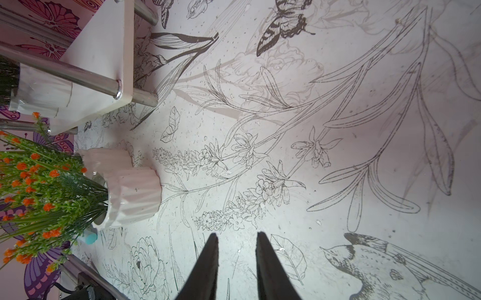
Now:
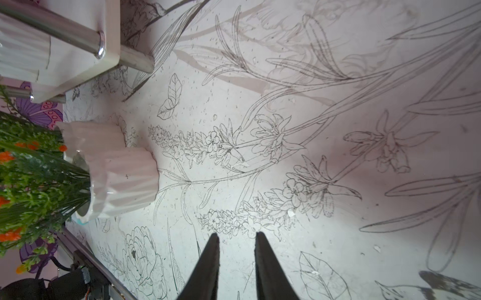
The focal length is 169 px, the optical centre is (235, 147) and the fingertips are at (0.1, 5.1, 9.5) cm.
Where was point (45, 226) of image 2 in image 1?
[72, 231]
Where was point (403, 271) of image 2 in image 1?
[335, 236]
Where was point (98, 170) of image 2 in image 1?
[114, 184]
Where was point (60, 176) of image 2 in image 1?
[85, 190]
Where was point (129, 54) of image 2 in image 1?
[139, 94]
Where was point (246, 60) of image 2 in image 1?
[226, 96]
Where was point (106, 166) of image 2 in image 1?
[120, 181]
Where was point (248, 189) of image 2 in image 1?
[232, 191]
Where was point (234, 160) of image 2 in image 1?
[221, 169]
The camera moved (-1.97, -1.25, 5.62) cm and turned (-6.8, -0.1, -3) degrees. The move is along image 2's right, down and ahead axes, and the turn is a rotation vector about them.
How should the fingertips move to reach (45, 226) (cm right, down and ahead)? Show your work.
Match in image 1: (72, 231)
Lens distortion: small
Without the rotation = (72, 231) rotated by (6.8, 0.1, 3) degrees = (77, 199)
Shift in x = 77 - 45 = 32 px
Pixels from centre = 77 - 235 = -158 px
Depth = (focal length × move right - pixels from centre × move ahead) / shift = (169 × (-1.97) - (-158) × 5.62) / 32 = (-332.93 - (-887.96)) / 32 = 555.03 / 32 = 17.3 cm
Right of the camera ≈ -19.5 cm
Down from the camera ≈ 7.6 cm
Offset = (right, down, depth) - fingertips = (-19.5, 7.6, 17.3) - (0.1, 5.1, 9.5) = (-19.6, 2.5, 7.8) cm
Would closing now pinch that exact spot? no
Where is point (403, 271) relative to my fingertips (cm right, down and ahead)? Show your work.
Match in image 1: (335, 236)
Lens distortion: small
Without the rotation = (335, 236) rotated by (6.8, 0.1, 3) degrees = (326, 217)
Shift in x = 326 - 403 = -77 px
Pixels from centre = 326 - 235 = 91 px
Depth = (focal length × move right - pixels from centre × move ahead) / shift = (169 × (-1.97) - 91 × 5.62) / (-77) = (-332.93 - 511.42) / (-77) = -844.35 / (-77) = 11.0 cm
Right of the camera ≈ 10.9 cm
Down from the camera ≈ 7.6 cm
Offset = (right, down, depth) - fingertips = (10.9, 7.6, 11.0) - (0.1, 5.1, 9.5) = (10.8, 2.5, 1.5) cm
Would closing now pinch that exact spot? no
